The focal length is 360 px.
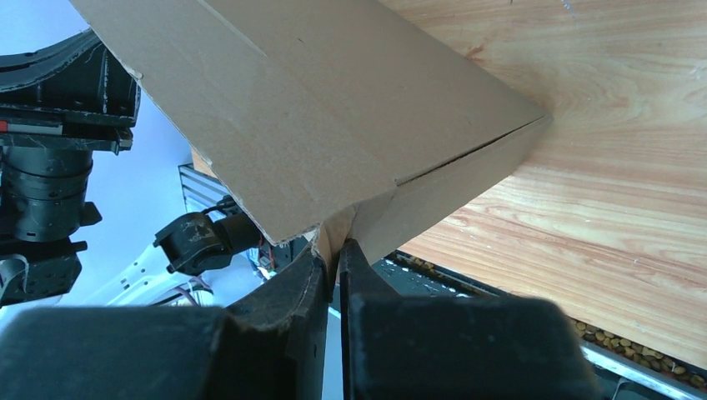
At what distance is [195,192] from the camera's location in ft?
2.545

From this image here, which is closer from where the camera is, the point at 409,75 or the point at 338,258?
the point at 338,258

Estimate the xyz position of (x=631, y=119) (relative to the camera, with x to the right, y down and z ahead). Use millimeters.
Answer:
(183, -51, 229)

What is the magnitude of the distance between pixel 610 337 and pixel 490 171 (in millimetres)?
196

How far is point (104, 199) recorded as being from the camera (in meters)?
0.709

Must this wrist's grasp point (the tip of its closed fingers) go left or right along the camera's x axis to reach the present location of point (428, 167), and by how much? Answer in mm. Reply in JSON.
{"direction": "right", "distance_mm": 40}

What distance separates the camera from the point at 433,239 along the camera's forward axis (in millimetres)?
365

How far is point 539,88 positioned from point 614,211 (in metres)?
0.102

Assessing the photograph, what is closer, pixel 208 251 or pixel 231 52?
pixel 231 52

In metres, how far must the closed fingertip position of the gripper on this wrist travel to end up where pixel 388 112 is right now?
0.070

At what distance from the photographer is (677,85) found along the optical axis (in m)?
0.210

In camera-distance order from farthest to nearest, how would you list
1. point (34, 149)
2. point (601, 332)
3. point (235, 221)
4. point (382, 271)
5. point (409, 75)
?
point (235, 221) > point (382, 271) > point (601, 332) > point (34, 149) > point (409, 75)

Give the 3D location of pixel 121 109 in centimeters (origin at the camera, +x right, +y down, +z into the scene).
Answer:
(-18.5, -7.2, 28.7)

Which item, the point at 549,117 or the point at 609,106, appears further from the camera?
the point at 549,117

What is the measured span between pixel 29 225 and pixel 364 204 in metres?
0.322

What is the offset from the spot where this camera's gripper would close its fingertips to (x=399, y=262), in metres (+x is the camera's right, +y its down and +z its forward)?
(0.064, 0.057, 0.266)

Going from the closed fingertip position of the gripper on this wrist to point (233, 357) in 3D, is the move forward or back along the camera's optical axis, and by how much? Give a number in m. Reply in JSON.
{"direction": "back", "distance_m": 0.110}

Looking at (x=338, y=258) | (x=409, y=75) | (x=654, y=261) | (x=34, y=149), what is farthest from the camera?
(x=34, y=149)

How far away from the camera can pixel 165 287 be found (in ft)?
1.662

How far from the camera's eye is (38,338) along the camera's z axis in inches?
1.27

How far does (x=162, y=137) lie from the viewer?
75.6cm

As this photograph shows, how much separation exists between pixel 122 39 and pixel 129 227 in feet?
2.354

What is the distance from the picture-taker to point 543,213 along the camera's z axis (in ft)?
0.930

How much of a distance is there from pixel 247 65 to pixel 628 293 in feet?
0.976

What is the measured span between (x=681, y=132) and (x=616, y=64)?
5.6cm

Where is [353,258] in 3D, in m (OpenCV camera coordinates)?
(0.001, 0.019, 0.109)

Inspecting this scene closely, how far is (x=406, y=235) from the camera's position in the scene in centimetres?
18.9
